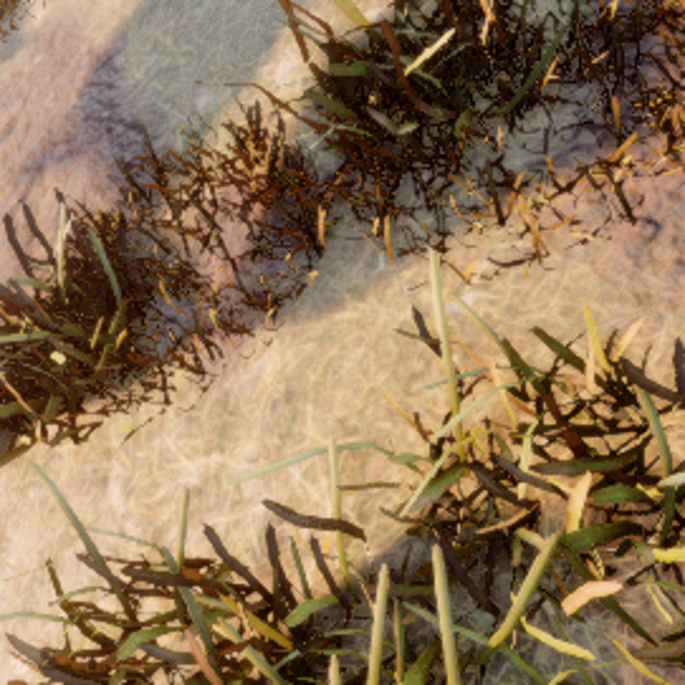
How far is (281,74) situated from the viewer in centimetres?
692

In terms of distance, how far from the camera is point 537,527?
12.9ft

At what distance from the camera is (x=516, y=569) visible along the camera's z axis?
403 cm

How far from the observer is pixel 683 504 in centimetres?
377

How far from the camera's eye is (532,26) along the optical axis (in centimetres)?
556

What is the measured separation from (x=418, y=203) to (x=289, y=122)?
168cm

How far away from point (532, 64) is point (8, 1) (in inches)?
325

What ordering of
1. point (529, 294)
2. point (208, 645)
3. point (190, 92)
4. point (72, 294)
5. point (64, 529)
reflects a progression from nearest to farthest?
point (208, 645)
point (529, 294)
point (64, 529)
point (72, 294)
point (190, 92)

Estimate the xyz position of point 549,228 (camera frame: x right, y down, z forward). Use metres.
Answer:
(1.19, -0.65, 4.70)

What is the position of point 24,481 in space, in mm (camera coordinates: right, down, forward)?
(-2500, 1095, 6293)

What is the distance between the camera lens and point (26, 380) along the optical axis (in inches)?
246

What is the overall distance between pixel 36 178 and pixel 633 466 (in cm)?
674

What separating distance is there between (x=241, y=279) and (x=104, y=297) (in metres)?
1.11

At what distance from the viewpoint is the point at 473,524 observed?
4117mm

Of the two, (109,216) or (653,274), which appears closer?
(653,274)

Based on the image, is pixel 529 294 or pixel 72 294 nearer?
pixel 529 294

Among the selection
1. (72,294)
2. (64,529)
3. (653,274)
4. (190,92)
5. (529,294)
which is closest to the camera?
(653,274)

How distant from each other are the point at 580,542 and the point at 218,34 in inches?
243

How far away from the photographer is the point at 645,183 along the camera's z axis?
4.63 meters

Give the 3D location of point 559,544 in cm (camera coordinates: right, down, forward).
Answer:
(88, 82, 328)

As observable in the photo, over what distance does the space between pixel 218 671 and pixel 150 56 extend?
6.33 m

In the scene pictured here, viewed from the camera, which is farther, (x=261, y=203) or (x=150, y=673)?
(x=261, y=203)

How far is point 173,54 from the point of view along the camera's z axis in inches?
315
